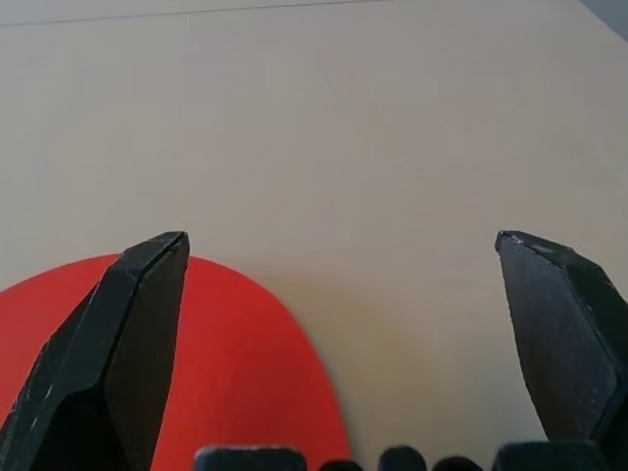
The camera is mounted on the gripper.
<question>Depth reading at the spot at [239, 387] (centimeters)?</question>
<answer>16.8</answer>
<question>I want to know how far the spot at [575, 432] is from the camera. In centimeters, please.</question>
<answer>9.0</answer>
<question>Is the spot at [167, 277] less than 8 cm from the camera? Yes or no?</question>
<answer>no</answer>
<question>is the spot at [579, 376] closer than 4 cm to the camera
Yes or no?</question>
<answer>no</answer>
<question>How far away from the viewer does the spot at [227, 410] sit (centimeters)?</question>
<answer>16.3</answer>
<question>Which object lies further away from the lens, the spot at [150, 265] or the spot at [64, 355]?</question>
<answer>spot at [150, 265]</answer>
